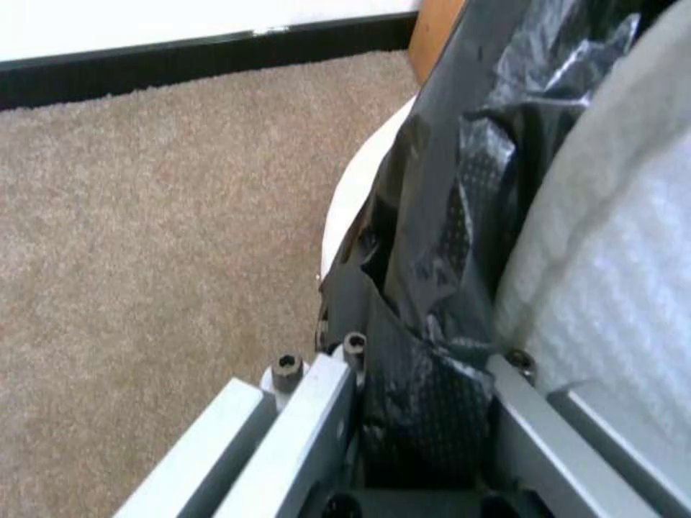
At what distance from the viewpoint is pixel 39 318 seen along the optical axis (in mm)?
376

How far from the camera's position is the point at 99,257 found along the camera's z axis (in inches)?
16.18

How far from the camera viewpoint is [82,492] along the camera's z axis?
1.093 ft

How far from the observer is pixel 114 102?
0.48 metres

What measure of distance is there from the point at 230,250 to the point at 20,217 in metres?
0.24

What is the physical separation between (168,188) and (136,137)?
0.08 m

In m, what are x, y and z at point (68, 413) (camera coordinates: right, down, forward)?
(-0.279, 0.117, 0.352)

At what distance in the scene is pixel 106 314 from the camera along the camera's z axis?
39.1 cm

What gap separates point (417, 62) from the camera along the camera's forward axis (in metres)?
0.63

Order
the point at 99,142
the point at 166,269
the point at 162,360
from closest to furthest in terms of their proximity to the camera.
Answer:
1. the point at 162,360
2. the point at 166,269
3. the point at 99,142

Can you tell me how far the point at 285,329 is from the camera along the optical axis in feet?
1.40

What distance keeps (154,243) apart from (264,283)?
139 mm

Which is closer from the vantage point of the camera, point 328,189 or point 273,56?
point 328,189

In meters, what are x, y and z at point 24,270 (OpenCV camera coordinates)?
(-0.357, 0.009, 0.390)

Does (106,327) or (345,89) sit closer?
(106,327)

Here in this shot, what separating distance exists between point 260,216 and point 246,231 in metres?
0.03

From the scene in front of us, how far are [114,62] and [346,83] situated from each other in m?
0.34

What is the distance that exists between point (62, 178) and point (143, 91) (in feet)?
0.45

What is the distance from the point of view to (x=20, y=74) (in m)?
0.43

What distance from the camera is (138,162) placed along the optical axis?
0.46 m

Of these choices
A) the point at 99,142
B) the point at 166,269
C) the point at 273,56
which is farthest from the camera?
the point at 273,56

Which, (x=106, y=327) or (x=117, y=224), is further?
(x=117, y=224)

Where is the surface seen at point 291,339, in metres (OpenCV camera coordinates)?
(-0.063, 0.072, 0.423)
